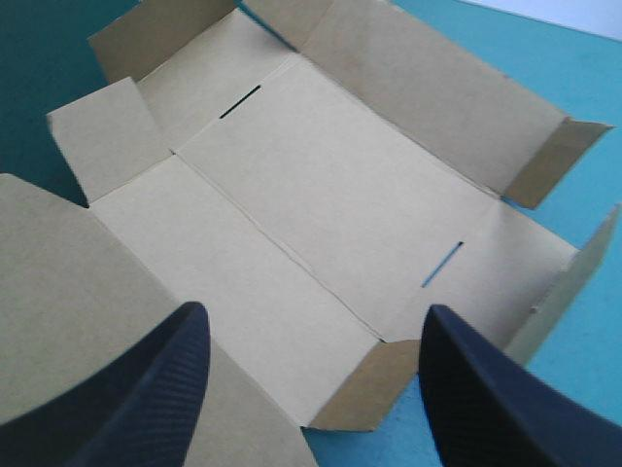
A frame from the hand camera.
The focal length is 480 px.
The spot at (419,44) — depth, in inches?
19.7in
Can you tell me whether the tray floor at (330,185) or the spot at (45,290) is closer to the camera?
the spot at (45,290)
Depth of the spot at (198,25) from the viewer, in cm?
53.3cm
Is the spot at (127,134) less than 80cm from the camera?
yes
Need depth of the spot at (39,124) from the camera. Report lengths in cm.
52.1cm
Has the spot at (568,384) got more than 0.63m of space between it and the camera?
no
